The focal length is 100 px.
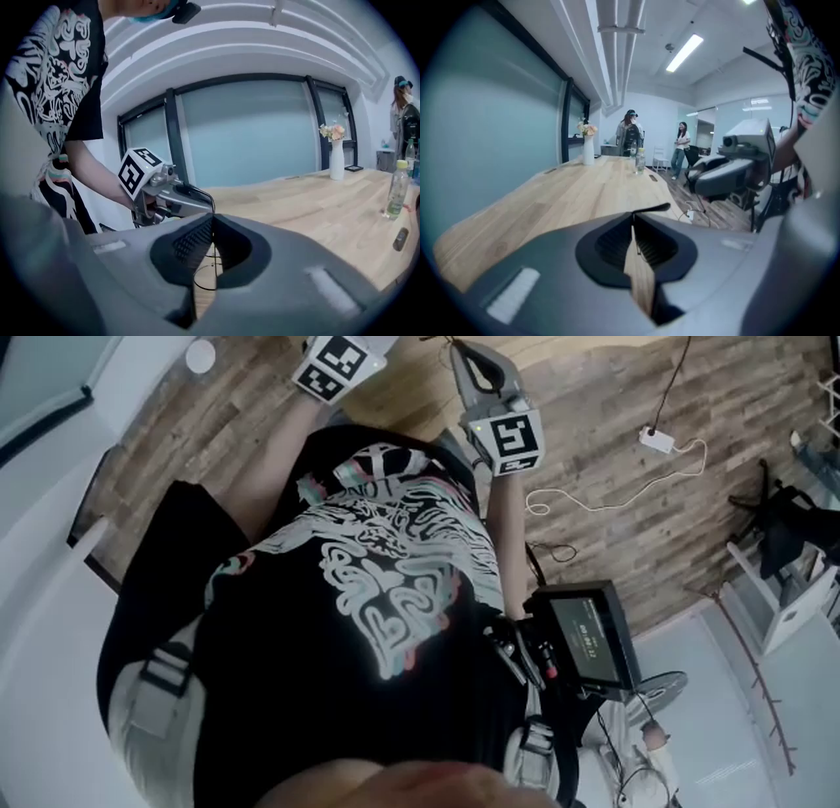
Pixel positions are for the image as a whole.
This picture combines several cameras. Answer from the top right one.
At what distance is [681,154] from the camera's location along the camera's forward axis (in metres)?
2.62

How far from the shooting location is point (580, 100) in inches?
64.76

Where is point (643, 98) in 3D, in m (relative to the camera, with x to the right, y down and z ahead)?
(0.394, -2.327, 3.071)

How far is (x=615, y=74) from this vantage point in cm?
130.4

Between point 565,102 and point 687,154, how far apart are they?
2.40m

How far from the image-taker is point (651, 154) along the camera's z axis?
140.57 inches

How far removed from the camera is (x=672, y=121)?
11.025 ft

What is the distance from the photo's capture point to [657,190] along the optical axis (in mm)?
483

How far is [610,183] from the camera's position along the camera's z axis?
19.43 inches

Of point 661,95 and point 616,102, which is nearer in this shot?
point 616,102

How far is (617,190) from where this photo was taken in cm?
43.8

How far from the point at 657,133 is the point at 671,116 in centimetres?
89.7

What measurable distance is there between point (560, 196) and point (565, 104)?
1342 millimetres

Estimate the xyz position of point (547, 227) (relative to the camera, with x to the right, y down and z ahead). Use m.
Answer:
(-0.221, 0.163, 0.186)

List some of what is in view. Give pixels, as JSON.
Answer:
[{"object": "thin-wire glasses", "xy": [652, 209]}]

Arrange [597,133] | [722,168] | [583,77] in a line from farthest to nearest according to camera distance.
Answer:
1. [597,133]
2. [583,77]
3. [722,168]

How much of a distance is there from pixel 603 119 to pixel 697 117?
3.55 m

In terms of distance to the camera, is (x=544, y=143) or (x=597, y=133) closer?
(x=544, y=143)
